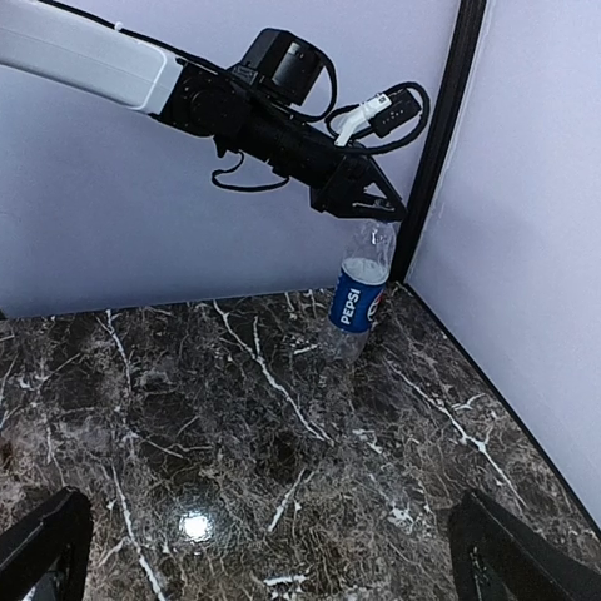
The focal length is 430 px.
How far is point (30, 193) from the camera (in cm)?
51.6
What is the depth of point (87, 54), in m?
0.27
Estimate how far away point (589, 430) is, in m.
0.44
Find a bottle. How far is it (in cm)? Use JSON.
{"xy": [371, 251], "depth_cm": 48.2}
